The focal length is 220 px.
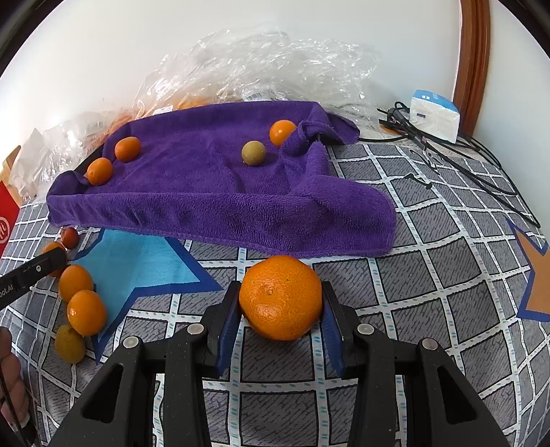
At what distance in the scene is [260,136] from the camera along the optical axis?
0.26 m

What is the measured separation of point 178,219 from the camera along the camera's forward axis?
5.71 inches

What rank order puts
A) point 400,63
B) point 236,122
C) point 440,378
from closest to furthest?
point 440,378, point 236,122, point 400,63

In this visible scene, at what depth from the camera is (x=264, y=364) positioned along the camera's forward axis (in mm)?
96

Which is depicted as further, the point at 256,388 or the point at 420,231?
the point at 420,231

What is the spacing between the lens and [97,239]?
0.16 metres

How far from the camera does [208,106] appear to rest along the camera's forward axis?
280 mm

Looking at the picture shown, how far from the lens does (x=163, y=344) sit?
0.07 m

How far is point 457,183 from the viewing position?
0.622 ft

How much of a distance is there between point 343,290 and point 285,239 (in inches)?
1.84

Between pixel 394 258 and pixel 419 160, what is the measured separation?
156 mm

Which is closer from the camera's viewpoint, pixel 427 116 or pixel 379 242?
pixel 379 242

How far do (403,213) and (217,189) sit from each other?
159 millimetres

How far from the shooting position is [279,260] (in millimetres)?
106

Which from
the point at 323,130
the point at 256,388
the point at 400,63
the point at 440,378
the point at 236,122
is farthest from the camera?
the point at 400,63

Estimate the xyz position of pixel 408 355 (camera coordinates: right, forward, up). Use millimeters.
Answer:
(49, 59, -48)

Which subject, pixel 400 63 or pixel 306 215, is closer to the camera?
pixel 306 215

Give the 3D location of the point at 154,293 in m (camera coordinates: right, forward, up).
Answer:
(-0.082, 0.129, -0.047)

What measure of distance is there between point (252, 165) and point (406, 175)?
0.496 feet

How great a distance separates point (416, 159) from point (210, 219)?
234 millimetres

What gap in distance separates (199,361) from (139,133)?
0.37 m

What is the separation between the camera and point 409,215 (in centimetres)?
15.6

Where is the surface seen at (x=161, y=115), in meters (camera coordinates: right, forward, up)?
(-0.183, 0.292, 0.175)
